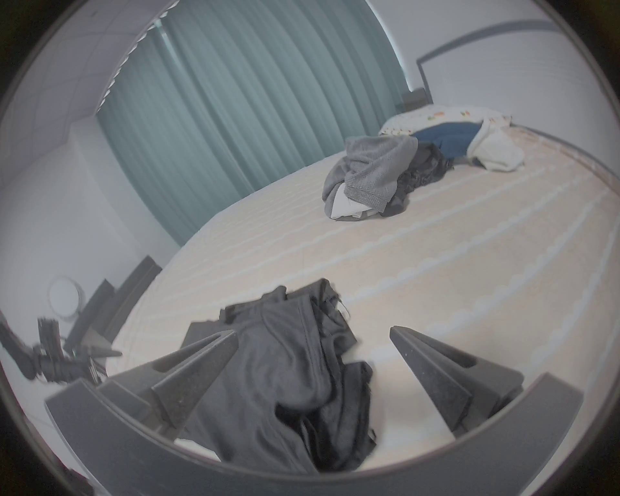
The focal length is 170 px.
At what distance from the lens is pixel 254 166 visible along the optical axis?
1456mm

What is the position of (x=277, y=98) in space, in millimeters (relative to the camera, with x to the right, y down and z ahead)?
(-269, -1238, 1078)

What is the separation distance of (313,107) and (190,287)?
149.5 cm

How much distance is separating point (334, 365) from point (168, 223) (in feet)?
8.952

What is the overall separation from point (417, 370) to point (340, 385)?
0.093 meters

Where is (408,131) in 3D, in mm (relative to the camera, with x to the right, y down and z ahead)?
(477, -564, 635)

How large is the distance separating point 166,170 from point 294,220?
2.084 m

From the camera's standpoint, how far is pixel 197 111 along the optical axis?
3.648 ft

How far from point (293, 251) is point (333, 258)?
0.335 ft

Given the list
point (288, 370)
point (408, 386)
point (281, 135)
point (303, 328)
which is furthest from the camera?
point (281, 135)

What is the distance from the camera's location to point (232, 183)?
61.82 inches

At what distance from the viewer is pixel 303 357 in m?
0.147

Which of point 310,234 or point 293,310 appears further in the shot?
point 310,234

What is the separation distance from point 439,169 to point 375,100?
132.9 centimetres

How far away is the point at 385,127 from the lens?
89.2 centimetres

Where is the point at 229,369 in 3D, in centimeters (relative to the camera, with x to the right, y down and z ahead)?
(-10.1, 15.3, 17.0)

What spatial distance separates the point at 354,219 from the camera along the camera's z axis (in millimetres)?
326

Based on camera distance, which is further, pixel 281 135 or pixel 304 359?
pixel 281 135

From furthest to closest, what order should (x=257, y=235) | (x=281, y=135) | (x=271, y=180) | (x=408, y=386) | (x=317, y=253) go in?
(x=271, y=180)
(x=281, y=135)
(x=257, y=235)
(x=317, y=253)
(x=408, y=386)

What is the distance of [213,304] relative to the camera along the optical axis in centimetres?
32.9

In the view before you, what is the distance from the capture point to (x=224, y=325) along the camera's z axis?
235mm

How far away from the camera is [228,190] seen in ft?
5.297

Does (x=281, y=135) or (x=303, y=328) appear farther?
(x=281, y=135)
